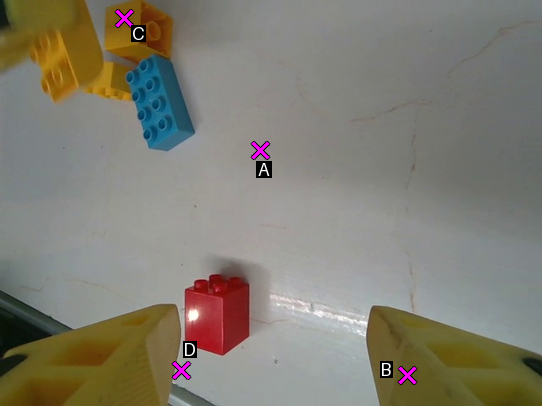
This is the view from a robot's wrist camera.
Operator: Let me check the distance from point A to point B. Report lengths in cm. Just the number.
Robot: 17.6
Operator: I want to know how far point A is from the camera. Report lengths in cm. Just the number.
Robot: 22.6
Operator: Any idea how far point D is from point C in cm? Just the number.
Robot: 27.3
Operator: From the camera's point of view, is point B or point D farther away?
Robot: point D
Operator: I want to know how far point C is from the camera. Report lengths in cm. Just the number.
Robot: 23.9
